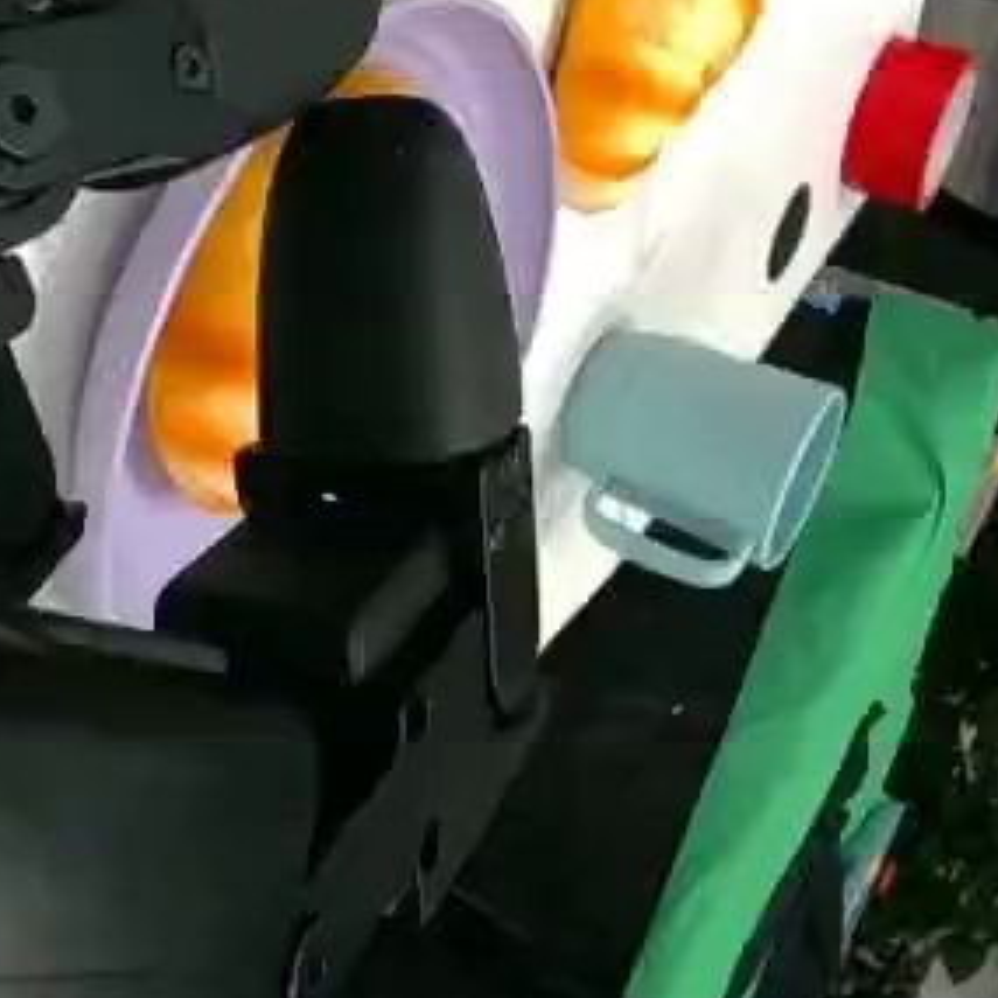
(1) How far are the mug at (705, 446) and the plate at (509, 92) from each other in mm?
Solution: Just about 204 millimetres.
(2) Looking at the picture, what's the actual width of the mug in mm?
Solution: Maybe 114 millimetres.
